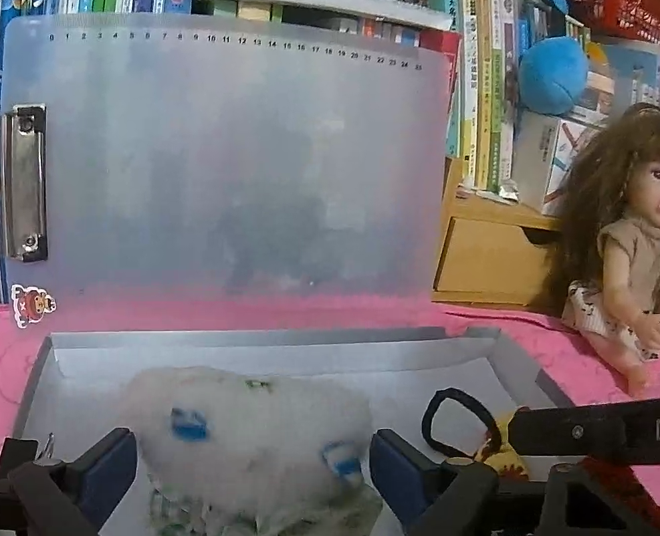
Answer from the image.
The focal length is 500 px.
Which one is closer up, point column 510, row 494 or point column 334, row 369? Point column 510, row 494 is the nearer one.
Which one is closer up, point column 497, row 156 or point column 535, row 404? Point column 535, row 404 is the nearer one.
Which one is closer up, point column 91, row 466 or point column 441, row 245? Point column 91, row 466 is the nearer one.
